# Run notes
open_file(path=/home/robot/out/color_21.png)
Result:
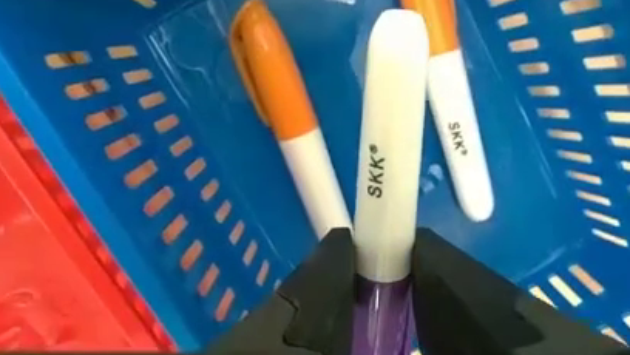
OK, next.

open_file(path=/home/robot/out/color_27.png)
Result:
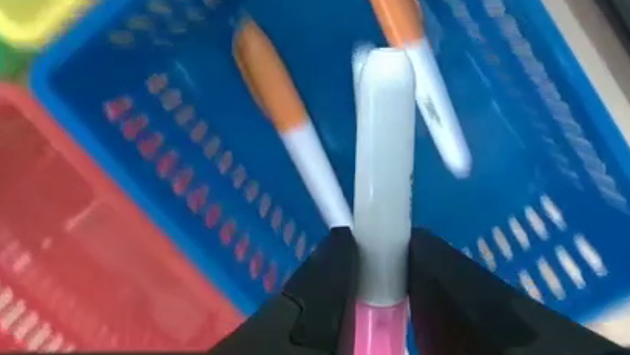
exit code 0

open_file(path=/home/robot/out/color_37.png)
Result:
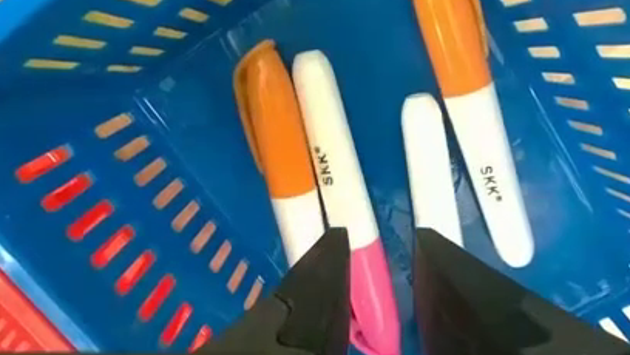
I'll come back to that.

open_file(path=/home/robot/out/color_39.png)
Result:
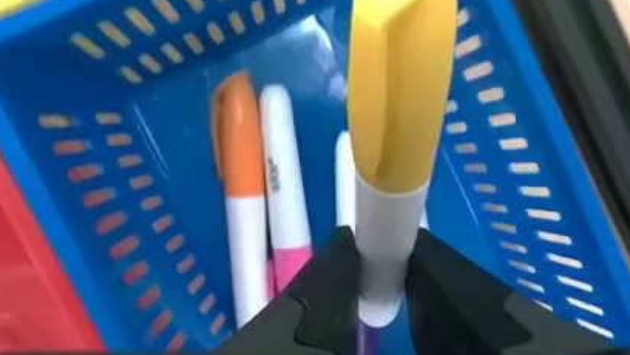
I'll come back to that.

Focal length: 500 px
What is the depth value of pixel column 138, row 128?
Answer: 16.0 cm
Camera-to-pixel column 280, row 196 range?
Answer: 15.6 cm
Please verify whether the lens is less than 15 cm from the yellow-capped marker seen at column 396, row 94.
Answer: yes
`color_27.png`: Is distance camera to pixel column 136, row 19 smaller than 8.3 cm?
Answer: no
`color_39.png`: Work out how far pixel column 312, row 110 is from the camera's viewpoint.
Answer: 16.3 cm
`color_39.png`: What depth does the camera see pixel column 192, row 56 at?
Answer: 15.5 cm
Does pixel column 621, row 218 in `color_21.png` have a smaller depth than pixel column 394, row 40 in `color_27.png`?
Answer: yes
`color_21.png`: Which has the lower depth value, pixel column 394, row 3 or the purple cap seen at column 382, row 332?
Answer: the purple cap seen at column 382, row 332
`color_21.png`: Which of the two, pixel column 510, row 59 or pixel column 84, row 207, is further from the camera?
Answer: pixel column 510, row 59
